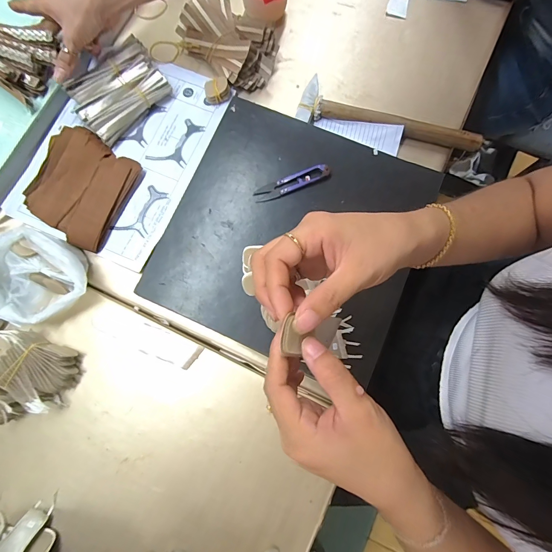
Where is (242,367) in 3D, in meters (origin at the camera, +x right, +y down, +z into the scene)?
(-0.042, 0.114, 0.396)

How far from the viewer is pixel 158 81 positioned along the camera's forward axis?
0.439 meters

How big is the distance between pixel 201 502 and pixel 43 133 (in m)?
0.526

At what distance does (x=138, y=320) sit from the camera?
1.342 feet

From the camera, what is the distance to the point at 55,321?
1.347ft

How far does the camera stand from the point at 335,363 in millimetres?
199

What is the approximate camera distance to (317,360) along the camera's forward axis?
0.666 ft

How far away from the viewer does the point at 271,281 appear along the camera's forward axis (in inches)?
8.29

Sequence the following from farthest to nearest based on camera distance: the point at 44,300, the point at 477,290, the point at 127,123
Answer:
the point at 127,123 > the point at 44,300 > the point at 477,290

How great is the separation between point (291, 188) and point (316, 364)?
26.8 centimetres

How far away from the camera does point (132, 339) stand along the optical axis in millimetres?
403

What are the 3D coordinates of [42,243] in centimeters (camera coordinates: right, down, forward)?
(-27.7, -3.9, 37.9)

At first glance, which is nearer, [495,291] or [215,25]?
[495,291]

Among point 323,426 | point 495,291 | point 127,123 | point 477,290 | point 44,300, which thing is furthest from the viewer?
point 127,123

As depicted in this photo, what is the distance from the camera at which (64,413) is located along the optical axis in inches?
15.11

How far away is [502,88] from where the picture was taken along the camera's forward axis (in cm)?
59.7

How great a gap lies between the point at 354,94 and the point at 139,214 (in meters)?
0.354

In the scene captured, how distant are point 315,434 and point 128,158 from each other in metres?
0.428

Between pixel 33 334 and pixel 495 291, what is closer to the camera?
pixel 495 291

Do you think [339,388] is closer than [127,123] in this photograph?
Yes

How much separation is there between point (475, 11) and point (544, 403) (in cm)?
58.9

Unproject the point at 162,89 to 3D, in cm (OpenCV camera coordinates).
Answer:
(-16.0, -26.4, 45.2)

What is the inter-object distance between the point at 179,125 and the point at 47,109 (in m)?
0.179
